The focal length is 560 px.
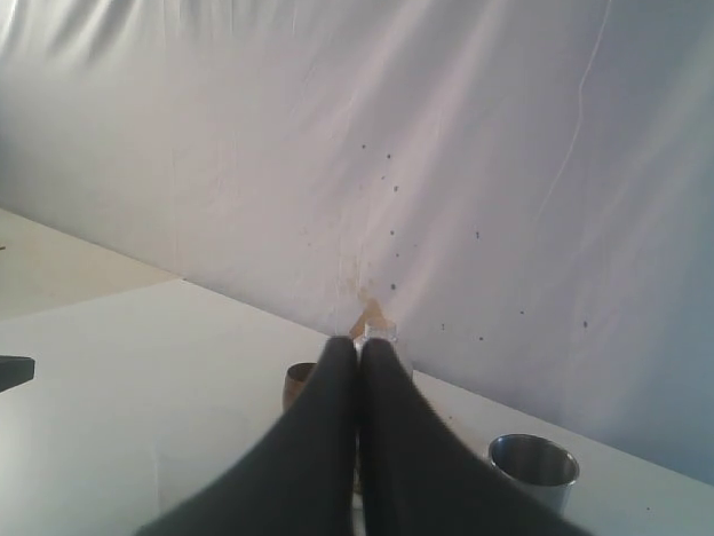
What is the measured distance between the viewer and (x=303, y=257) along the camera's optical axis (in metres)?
1.126

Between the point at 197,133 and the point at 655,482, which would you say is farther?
the point at 197,133

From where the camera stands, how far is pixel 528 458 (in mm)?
627

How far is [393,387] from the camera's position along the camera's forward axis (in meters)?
0.096

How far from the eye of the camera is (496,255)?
2.990ft

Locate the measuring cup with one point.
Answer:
(379, 331)

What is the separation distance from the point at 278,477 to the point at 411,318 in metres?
0.984

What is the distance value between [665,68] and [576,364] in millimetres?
436

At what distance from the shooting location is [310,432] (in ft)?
0.272

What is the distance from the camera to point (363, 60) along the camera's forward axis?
0.931m

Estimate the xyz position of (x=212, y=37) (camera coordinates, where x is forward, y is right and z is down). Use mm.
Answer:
(1088, -283, -451)

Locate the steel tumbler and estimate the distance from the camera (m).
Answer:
(536,462), 0.625 m

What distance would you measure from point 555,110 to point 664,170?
0.162 m

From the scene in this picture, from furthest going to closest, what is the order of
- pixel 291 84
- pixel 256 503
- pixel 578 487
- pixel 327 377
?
pixel 291 84 > pixel 578 487 > pixel 327 377 > pixel 256 503

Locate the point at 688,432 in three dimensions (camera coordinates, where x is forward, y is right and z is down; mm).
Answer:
(801, 458, 226)

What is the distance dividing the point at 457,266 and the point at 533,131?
0.255 metres

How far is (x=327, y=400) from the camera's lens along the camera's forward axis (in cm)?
9.3

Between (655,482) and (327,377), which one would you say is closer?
(327,377)

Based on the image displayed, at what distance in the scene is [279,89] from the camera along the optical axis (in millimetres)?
1040
